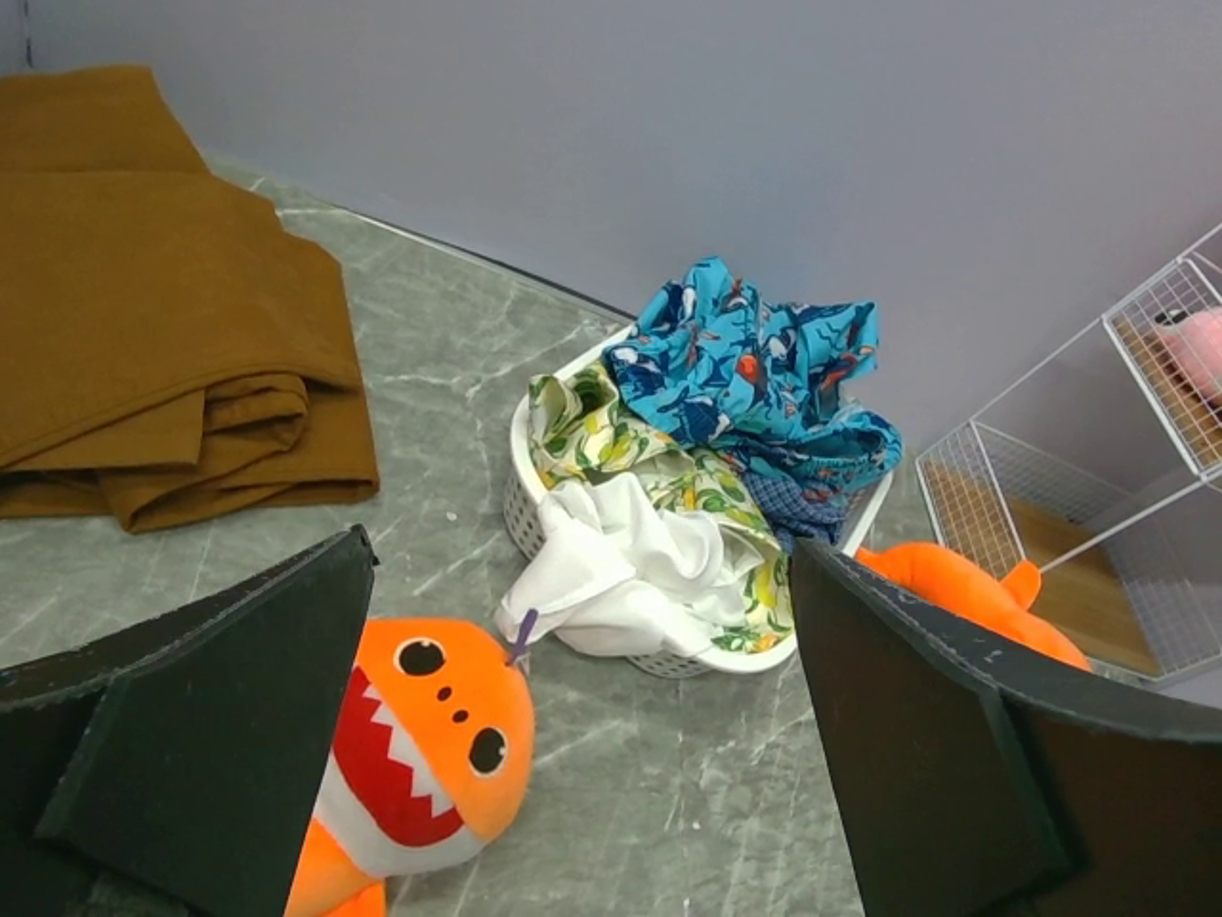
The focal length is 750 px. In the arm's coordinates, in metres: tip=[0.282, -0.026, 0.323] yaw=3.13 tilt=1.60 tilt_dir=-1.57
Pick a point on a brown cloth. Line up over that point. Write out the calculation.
Brown cloth: pixel (180, 371)
Spot straight below the gripper: (328, 837)
Gap right in the image ≈ -0.134 m
Gap up in the image ≈ 0.213 m
Image right, in the arm's axes = (cos(yaw), sin(yaw)) = (cos(3.13), sin(3.13)) = (-1.000, 0.012)
Image up, in the arm's axes = (-sin(yaw), cos(yaw)) = (-0.012, -1.000)
Move = gap right × image right + gap up × image up = -0.134 × (-1.000, 0.012) + 0.213 × (-0.012, -1.000) = (0.131, -0.215) m
Goal = tip + move = (0.282, -0.026) + (0.131, -0.215) = (0.413, -0.241) m
Length of the move = √(0.131² + (-0.215)²) = 0.252 m
Lined up before moving (within 0.02 m)? 0.252 ≥ 0.02, so no
